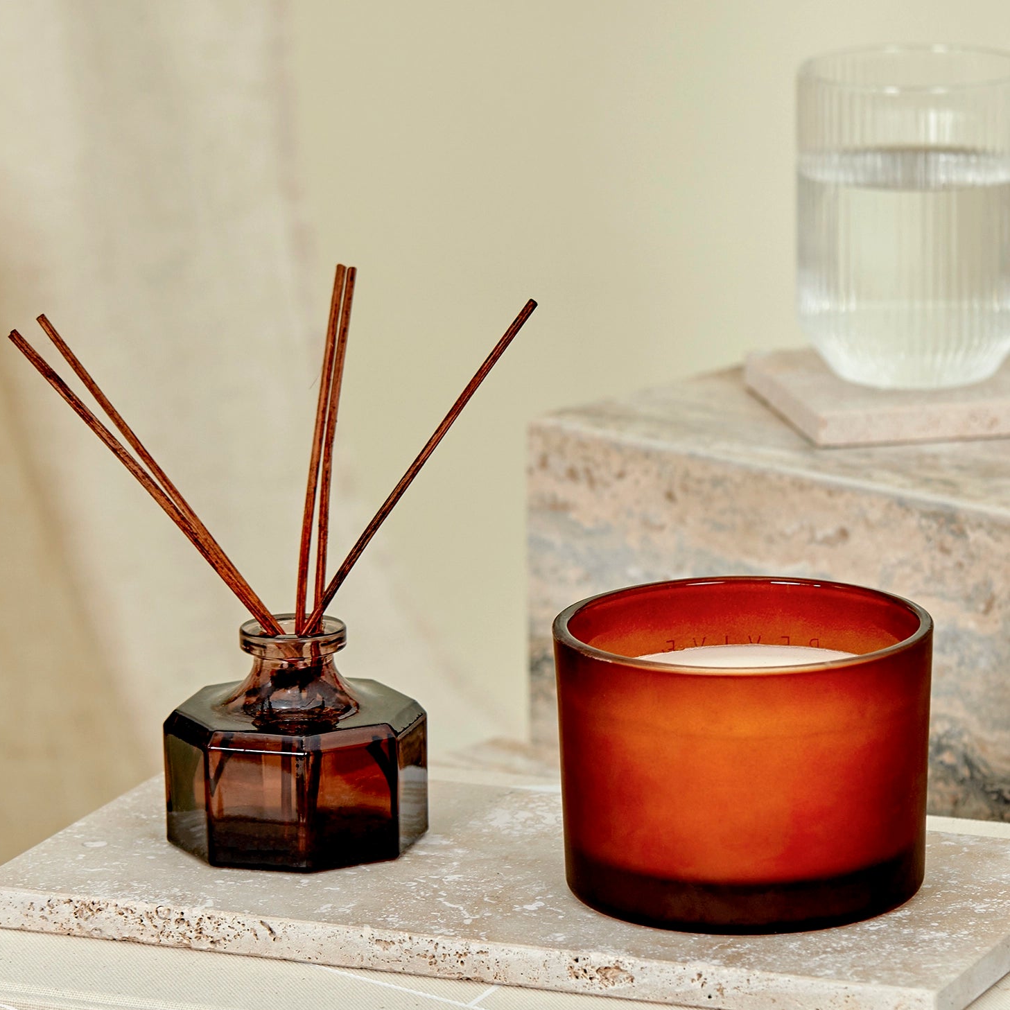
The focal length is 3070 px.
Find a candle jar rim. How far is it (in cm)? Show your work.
Pixel: (738, 674)
Edges: (551, 629), (929, 622)
Span in the image = √((929 - 551)² + (629 - 622)²) = 378 px
Actual span ≈ 11.6 cm
Depth = focal length × actual span / span in the image = 3070 × 11.6 / 378 = 94.2 cm
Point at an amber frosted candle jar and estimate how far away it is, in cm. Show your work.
Pixel: (744, 753)
Edges: (561, 753), (924, 756)
Span in the image = √((924 - 561)² + (756 - 753)²) = 363 px
Actual span ≈ 10.9 cm
Depth = focal length × actual span / span in the image = 3070 × 10.9 / 363 = 92.2 cm
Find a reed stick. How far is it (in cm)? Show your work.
Pixel: (317, 447)
Edges: (297, 631), (339, 265)
Span in the image = √((339 - 297)² + (631 - 265)²) = 368 px
Actual span ≈ 12.0 cm
Depth = focal length × actual span / span in the image = 3070 × 12.0 / 368 = 100.1 cm
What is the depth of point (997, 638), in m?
1.117
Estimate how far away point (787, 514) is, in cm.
118.3
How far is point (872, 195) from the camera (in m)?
1.222
